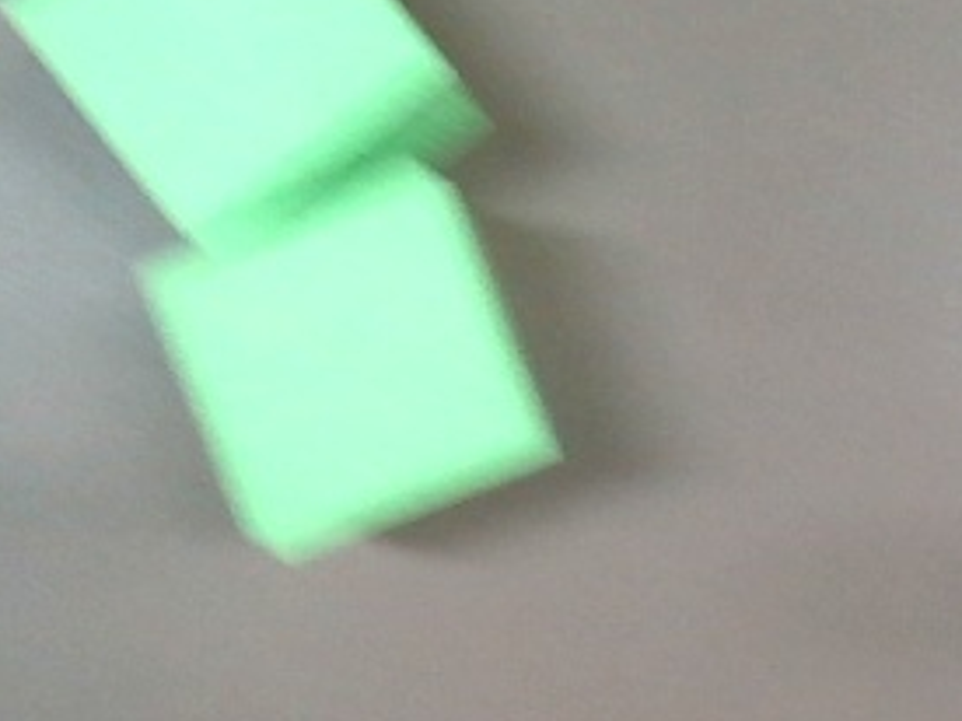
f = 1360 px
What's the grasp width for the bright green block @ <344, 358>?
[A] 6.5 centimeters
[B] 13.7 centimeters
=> A
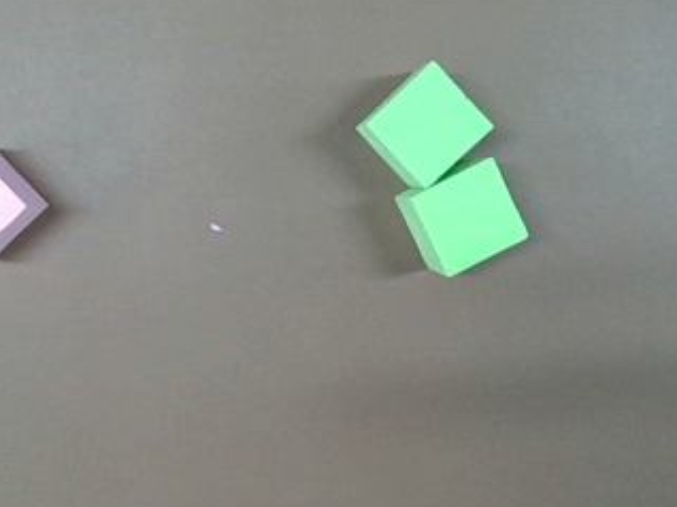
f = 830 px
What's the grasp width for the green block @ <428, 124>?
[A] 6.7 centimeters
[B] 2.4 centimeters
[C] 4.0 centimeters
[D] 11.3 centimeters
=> A
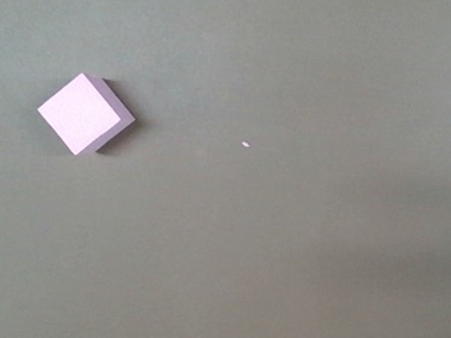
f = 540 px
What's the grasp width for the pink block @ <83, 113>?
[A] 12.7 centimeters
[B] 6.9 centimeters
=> B
